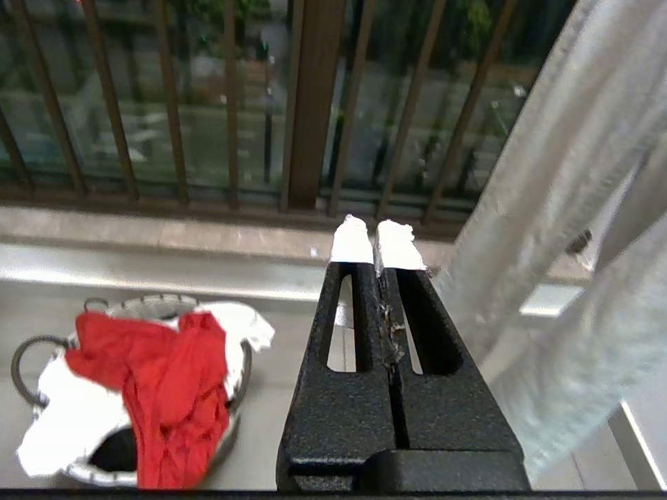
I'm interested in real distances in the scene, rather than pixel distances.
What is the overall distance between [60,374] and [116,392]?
0.331 feet

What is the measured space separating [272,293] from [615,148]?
92.7 cm

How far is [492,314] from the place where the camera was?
1.637 ft

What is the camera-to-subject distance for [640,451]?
3.546 feet

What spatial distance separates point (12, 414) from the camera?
1099 millimetres

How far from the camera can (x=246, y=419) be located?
1.087 meters

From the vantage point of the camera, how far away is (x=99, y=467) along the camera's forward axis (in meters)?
0.766

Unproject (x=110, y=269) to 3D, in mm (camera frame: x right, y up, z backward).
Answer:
(-622, -54, -1242)

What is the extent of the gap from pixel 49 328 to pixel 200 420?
764 millimetres

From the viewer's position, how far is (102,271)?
1.258m

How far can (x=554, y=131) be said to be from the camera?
44.3 centimetres

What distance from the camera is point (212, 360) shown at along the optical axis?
2.417ft

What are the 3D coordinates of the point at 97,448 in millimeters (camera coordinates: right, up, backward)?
(-412, -347, -772)

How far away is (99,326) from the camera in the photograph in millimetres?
739

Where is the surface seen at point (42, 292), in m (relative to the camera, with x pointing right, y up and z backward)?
(-0.865, -0.127, -1.317)

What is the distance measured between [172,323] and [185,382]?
12.2 centimetres
